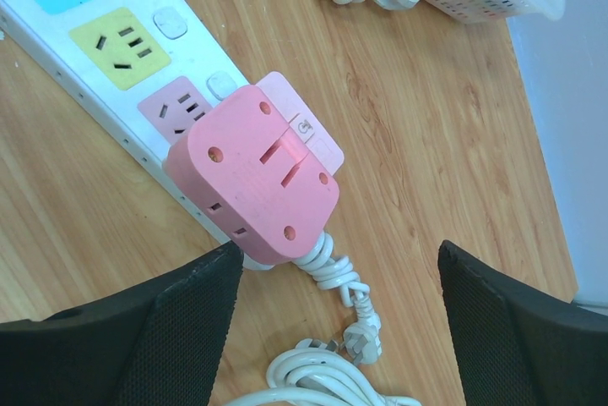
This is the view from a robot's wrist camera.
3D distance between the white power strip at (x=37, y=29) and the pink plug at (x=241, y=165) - 4.9 in
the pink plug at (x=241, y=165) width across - 2.6 in
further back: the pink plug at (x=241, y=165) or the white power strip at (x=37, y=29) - The white power strip
